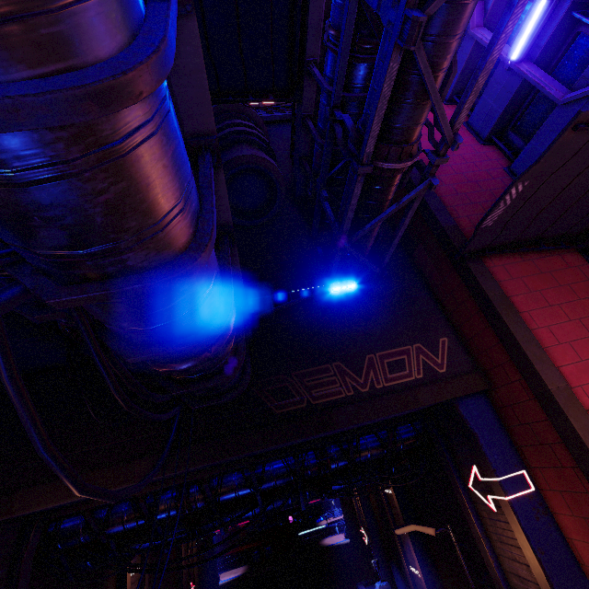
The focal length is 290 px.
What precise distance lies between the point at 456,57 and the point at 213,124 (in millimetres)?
5708

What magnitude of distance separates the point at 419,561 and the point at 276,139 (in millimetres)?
21978

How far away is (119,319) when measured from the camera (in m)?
3.27

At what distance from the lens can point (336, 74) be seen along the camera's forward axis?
6945mm

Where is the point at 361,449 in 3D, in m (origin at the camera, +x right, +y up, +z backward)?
(2.52, -5.85, -11.10)

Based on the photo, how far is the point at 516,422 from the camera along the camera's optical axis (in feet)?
25.9

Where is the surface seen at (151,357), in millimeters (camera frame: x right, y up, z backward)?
(-1882, -829, -3873)

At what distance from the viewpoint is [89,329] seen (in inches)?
139

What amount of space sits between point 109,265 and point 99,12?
5.43 ft

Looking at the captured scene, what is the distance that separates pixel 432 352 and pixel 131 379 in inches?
323

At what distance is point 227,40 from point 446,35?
6.10 metres

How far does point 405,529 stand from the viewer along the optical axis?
381 inches

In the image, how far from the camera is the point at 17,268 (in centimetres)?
260

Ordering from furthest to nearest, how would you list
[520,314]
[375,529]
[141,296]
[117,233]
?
[375,529]
[520,314]
[141,296]
[117,233]

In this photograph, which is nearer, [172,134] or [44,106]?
[44,106]

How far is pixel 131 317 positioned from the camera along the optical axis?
325 cm

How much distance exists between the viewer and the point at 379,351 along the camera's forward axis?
9109 mm

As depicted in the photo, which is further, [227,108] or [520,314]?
[227,108]

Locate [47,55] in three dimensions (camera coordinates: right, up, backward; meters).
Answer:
(-1.17, 1.13, -1.40)

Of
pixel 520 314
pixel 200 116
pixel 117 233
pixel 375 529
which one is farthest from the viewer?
pixel 375 529

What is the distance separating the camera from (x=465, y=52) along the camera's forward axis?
11.8m

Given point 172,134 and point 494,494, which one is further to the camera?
point 494,494

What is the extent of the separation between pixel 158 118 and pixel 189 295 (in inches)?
74.0
